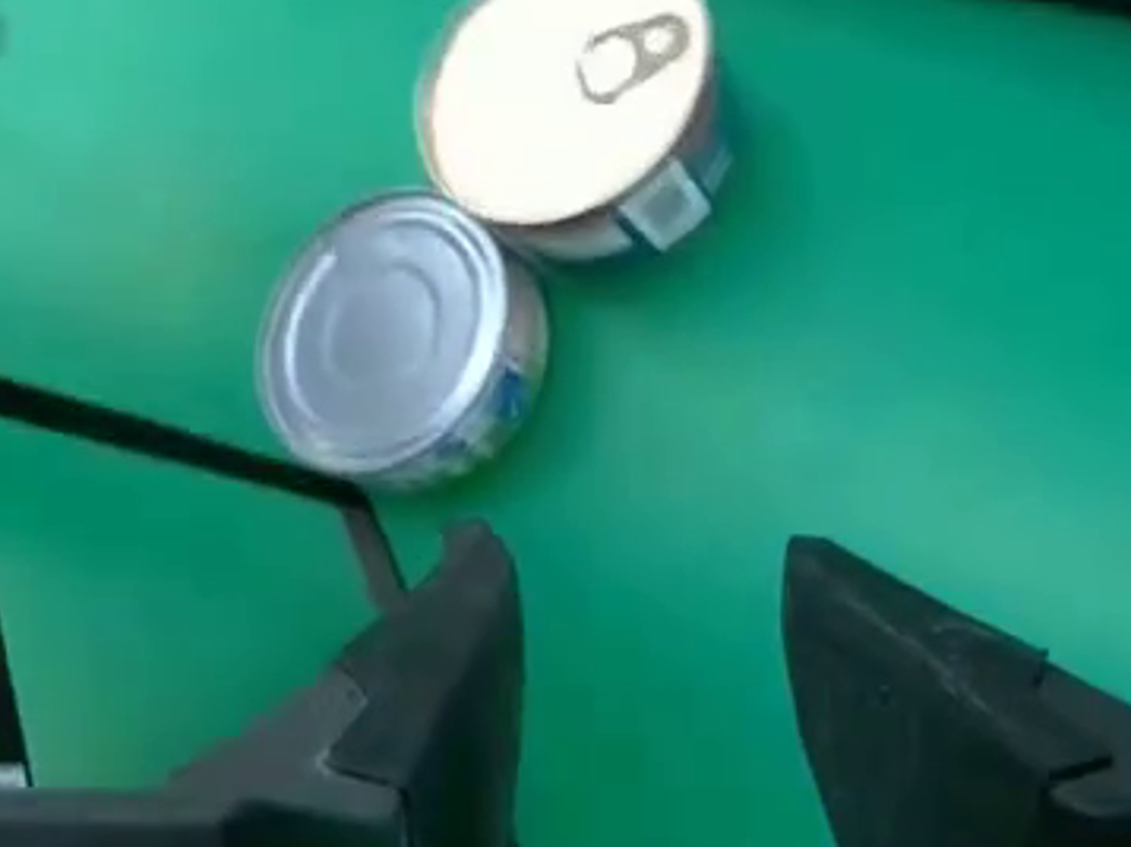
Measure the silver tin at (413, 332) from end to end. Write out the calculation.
Physical size ≈ 8.2 cm
Edges: (318, 466), (485, 232)
Size in pixels = √((485 − 318)² + (466 − 232)²) = 287 px
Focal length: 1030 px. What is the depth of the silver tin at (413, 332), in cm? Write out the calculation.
Distance from the camera = focal length × physical size / size in pixels = 1030 × 8.2 / 287 = 29.4 cm
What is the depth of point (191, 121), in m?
0.42
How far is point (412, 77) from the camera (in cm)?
37.1
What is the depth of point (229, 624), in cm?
33.5
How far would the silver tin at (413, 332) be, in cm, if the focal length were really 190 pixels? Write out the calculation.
Distance from the camera = focal length × physical size / size in pixels = 190 × 8.2 / 287 = 5.4 cm
